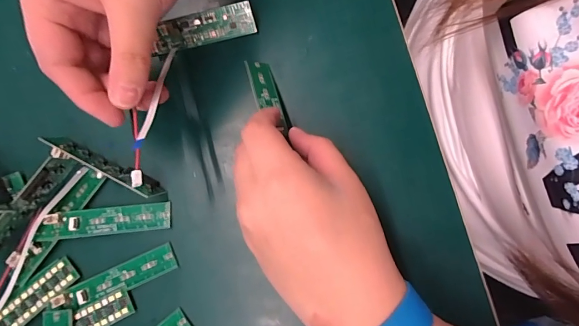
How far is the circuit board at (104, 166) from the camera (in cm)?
23.6
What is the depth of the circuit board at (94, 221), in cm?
23.3
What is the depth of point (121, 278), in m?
0.224
